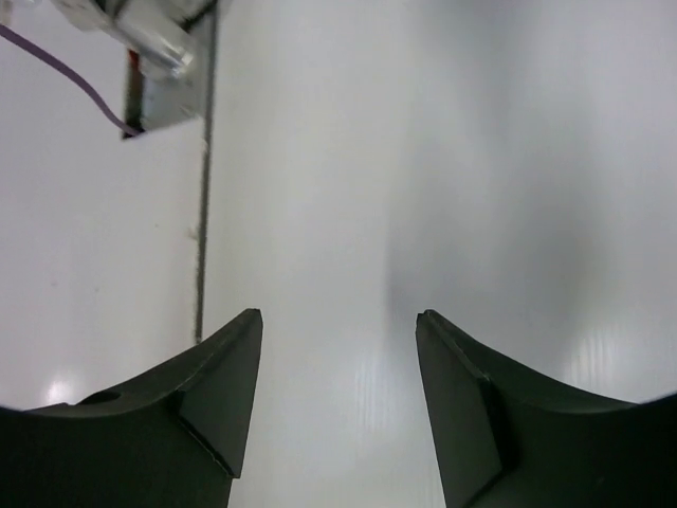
(1) How far is the point at (99,414) from where the picture was taken, in inches? Leave out the unit.
Solution: 2.4
(2) Depth estimate for the point at (324,345), please. (Unit: inches) Leave out the unit.
Solution: 13.2
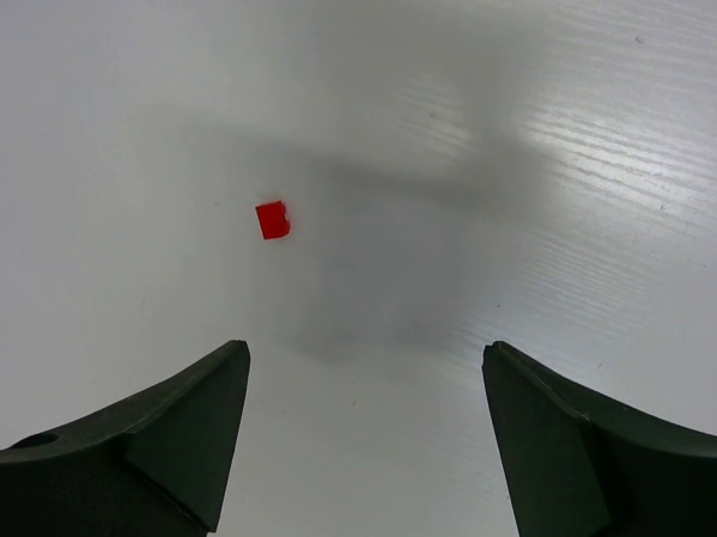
(3) How far is the point at (503,48) from where the picture was taken, in inches? Leave out the unit.
Solution: 6.8
(4) Depth estimate for the point at (166,214), please. (Unit: inches) Leave out the unit.
Solution: 9.1
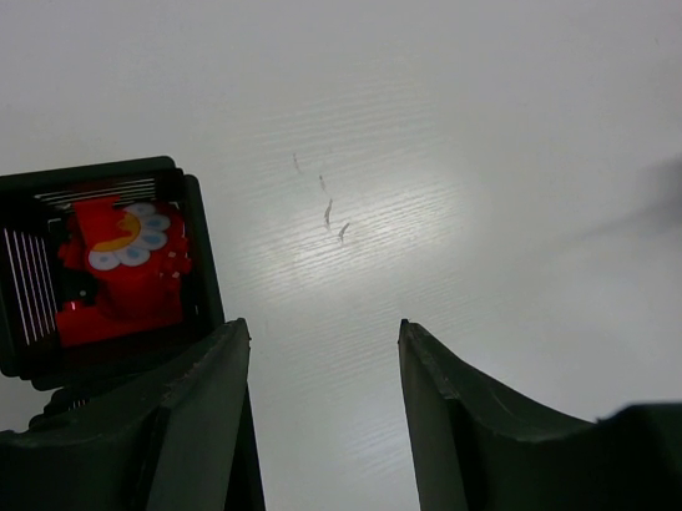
(5) How far is the point at (373,28) from where the picture was taken, in inches? Leave out the unit.
Solution: 14.1
(6) Depth estimate for the point at (605,65), please. (Unit: inches) Leave out the unit.
Solution: 17.0
